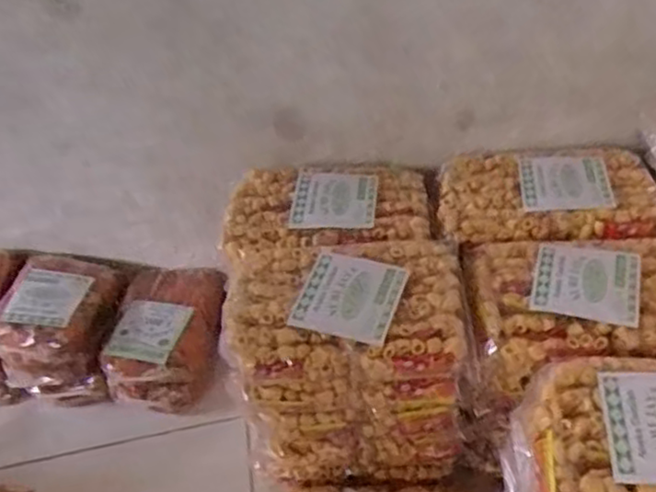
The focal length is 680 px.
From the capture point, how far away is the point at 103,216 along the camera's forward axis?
1004 mm

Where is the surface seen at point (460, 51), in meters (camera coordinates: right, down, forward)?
(0.161, -0.235, 0.815)

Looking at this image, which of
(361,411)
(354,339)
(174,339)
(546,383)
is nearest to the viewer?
(546,383)

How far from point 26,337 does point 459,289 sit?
59.1cm

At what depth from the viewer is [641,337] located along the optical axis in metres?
0.633

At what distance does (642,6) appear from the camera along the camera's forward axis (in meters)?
0.752

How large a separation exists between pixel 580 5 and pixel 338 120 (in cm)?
31.6

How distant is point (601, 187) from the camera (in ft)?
2.559

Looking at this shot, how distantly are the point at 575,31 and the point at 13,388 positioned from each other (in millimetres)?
894

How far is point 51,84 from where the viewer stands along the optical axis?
86.3cm

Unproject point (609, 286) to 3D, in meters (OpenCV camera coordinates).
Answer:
(0.278, 0.040, 0.659)

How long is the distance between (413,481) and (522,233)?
1.065 feet

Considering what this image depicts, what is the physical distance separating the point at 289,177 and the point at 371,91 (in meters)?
0.151

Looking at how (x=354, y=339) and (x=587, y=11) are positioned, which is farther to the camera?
(x=587, y=11)

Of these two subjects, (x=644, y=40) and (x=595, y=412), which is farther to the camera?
(x=644, y=40)

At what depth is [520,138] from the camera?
0.865 meters

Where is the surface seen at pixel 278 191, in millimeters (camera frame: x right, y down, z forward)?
(-63, -69, 860)

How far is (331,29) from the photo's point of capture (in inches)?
31.17

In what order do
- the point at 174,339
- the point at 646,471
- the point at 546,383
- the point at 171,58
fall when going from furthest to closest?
1. the point at 174,339
2. the point at 171,58
3. the point at 546,383
4. the point at 646,471

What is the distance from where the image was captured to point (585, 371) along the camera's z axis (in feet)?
1.955

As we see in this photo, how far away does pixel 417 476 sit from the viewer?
804 millimetres

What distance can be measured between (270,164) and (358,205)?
0.518ft
